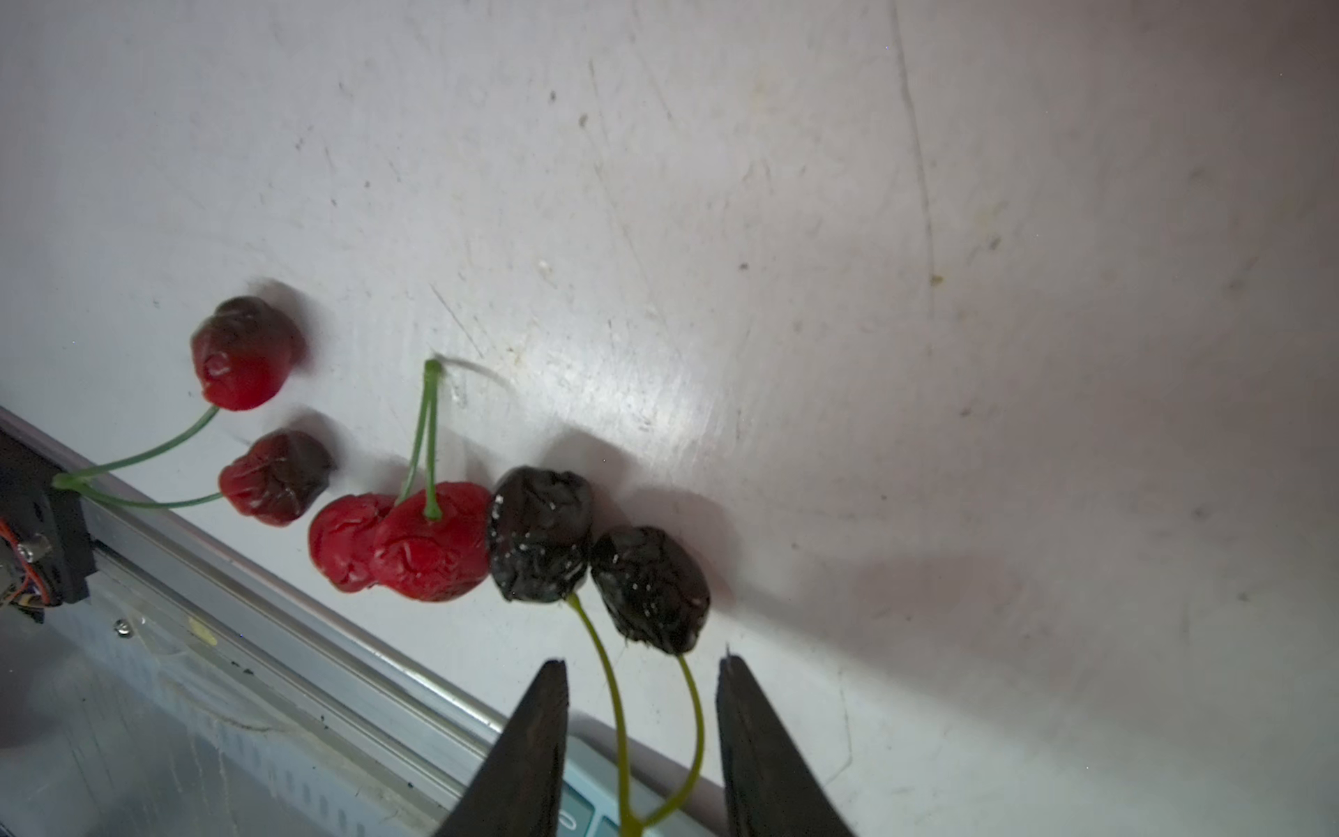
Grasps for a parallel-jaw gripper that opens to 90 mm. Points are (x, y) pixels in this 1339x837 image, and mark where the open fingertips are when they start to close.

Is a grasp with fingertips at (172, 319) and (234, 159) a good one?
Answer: No

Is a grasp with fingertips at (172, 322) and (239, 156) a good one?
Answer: No

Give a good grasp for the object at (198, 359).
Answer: [[186, 252], [353, 431]]

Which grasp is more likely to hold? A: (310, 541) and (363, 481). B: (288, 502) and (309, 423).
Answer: B

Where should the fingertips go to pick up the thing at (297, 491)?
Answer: [[294, 539], [339, 407]]

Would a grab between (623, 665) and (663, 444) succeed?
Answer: Yes

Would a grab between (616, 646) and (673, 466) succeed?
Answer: Yes

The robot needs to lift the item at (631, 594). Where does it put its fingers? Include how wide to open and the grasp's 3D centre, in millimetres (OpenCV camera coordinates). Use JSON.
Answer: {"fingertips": [[590, 619], [628, 449]], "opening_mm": 48, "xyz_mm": [-9, 29, 114]}

